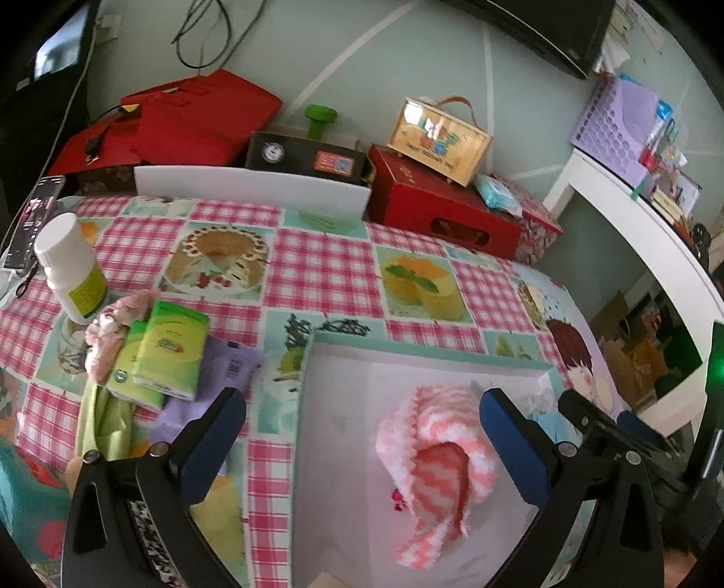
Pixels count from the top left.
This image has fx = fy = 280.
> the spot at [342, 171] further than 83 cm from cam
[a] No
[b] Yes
[a]
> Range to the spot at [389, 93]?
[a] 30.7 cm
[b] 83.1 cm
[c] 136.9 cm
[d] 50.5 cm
[d]
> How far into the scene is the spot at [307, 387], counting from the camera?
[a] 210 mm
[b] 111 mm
[a]
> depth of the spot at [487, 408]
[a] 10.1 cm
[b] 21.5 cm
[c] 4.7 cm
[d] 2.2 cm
[a]
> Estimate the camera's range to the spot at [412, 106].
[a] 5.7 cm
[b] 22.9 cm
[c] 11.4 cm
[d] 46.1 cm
[d]
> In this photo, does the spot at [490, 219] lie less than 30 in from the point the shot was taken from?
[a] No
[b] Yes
[b]
